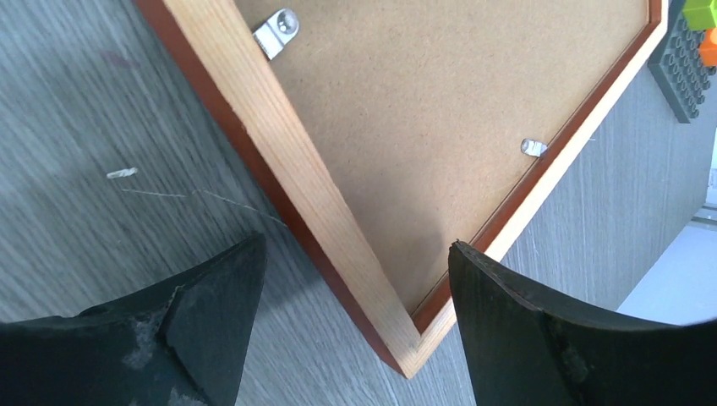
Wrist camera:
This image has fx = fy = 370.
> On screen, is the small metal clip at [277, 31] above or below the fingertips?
above
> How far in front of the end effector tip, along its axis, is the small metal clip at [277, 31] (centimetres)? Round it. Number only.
4
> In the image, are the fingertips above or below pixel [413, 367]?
above
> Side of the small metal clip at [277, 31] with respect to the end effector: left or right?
left
